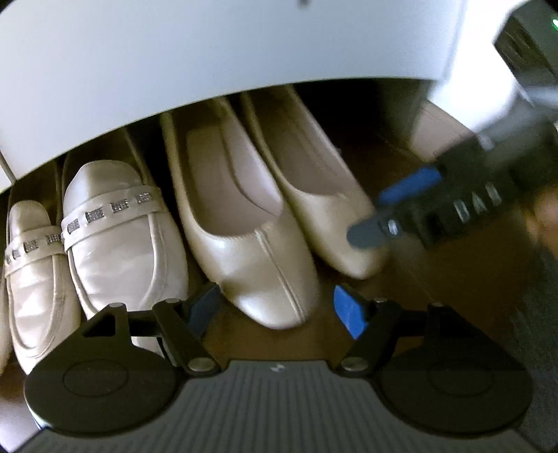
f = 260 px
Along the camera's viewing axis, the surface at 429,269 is 22.3 cm out.
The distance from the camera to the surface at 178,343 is 7.0 cm.
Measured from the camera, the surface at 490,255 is 23.1 cm away.
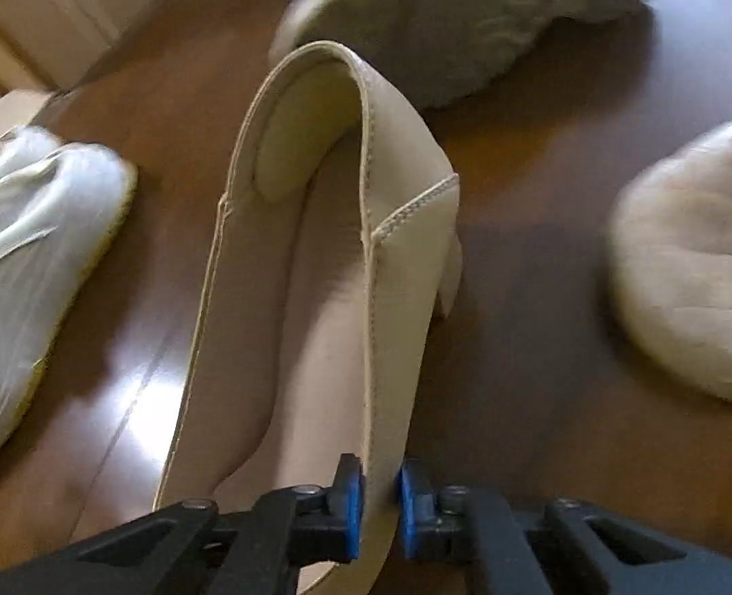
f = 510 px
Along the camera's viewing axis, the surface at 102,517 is 18.5 cm out.
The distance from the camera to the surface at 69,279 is 24.3 cm.
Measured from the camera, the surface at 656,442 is 13.6 cm away.
